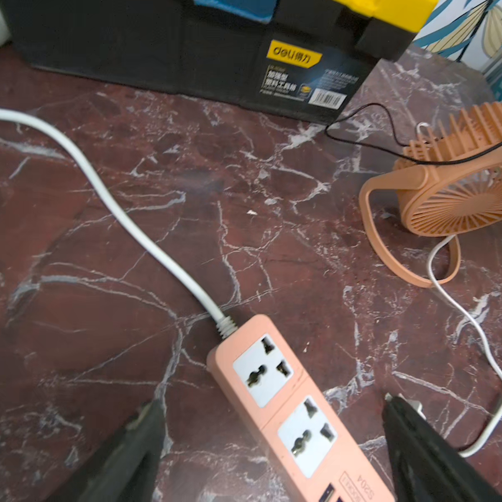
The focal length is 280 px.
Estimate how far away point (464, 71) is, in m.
0.64
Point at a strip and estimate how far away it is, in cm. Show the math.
Pixel: (289, 413)
Opposite edges: (264, 450), (329, 405)
Apparent span = sqrt((329 - 264)^2 + (450 - 405)^2) = 79 px
True span: about 5.3 cm
Depth = focal length * true span / apparent span = 280 * 5.3 / 79 = 18.8 cm
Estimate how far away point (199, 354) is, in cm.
21.3
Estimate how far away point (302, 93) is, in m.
0.32
